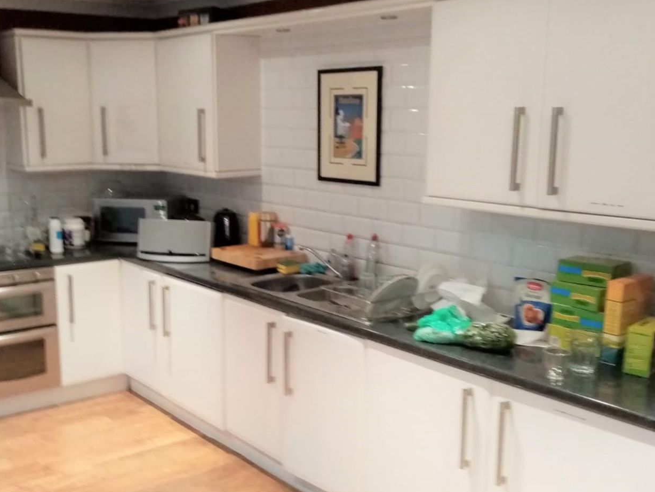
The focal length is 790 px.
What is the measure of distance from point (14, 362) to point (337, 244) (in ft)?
6.30

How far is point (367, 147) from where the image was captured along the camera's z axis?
376 cm

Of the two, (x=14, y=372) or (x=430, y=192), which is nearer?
(x=430, y=192)

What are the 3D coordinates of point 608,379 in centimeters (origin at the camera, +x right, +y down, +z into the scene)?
(87, 41, 251)

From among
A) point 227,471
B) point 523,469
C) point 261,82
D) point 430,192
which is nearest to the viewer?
point 523,469

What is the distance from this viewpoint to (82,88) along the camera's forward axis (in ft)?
15.1

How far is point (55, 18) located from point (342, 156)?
2.17m

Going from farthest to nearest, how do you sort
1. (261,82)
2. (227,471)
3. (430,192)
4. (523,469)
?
(261,82), (227,471), (430,192), (523,469)

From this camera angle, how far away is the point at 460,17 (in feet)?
9.44

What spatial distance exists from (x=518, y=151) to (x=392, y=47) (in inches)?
42.6

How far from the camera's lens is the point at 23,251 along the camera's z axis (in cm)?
456

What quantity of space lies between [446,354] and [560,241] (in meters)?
0.67

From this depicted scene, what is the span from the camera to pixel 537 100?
267 cm

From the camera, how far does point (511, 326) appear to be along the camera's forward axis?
3038 millimetres

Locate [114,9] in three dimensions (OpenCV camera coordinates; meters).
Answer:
(-1.34, -1.48, 4.99)

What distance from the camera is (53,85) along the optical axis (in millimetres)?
4521

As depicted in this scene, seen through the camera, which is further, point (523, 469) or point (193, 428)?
point (193, 428)

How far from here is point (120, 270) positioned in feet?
15.1

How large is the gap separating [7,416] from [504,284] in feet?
9.38

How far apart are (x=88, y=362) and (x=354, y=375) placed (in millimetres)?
2105

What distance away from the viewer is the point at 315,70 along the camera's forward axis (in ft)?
13.2

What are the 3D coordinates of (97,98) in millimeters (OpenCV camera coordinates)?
(-1356, -867, 4640)
